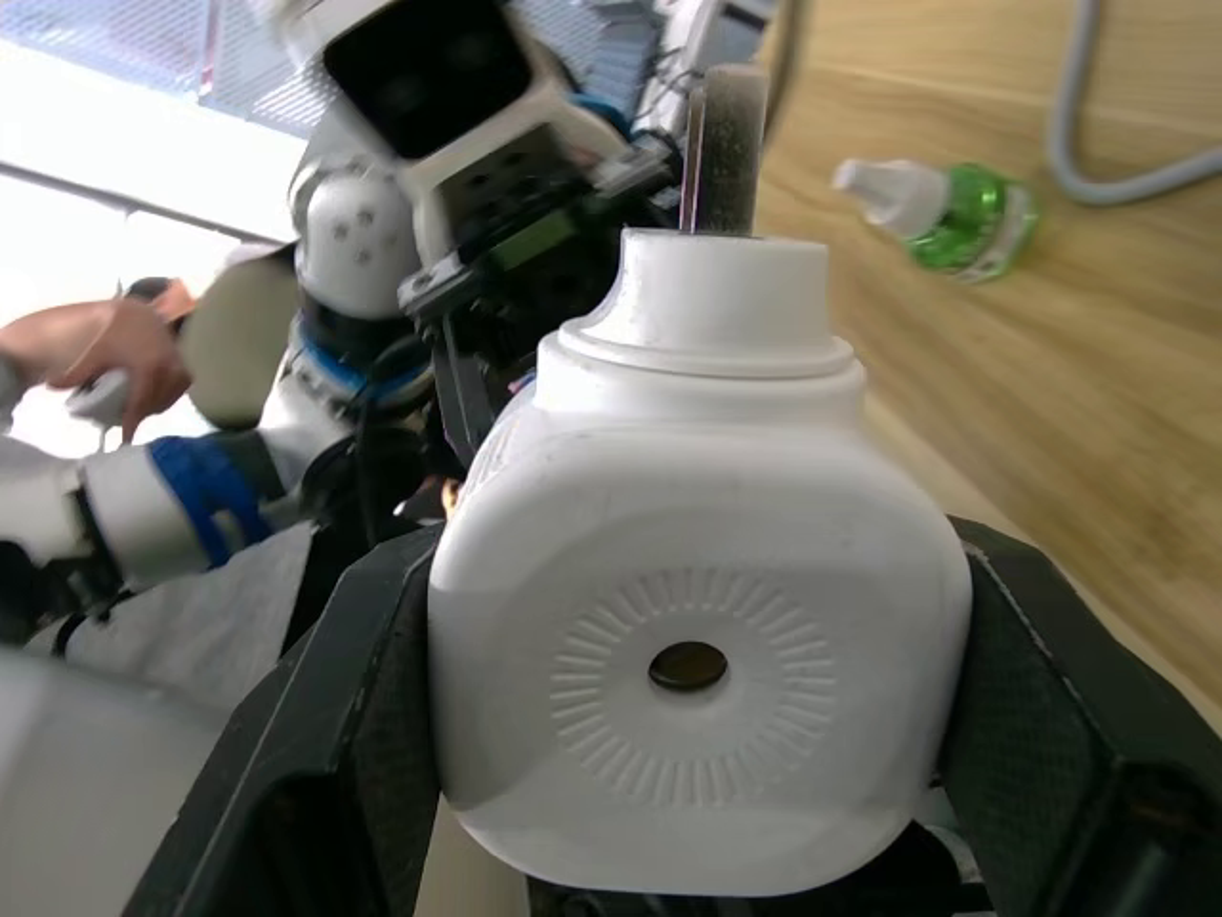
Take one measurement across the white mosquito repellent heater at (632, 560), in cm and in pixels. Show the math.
Real size ~ 5.3 cm
Edge pixels: (439, 546), (967, 585)
Apparent size = sqrt((967 - 439)**2 + (585 - 546)**2) = 529 px
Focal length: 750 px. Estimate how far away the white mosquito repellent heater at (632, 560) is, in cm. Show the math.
Depth = focal length * real size / apparent size = 750 * 5.3 / 529 = 7.5 cm
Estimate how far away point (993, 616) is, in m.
0.075
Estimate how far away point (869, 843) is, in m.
0.085
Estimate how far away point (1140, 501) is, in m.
0.248
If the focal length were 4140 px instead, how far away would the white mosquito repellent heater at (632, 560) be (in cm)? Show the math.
Depth = focal length * real size / apparent size = 4140 * 5.3 / 529 = 41.5 cm
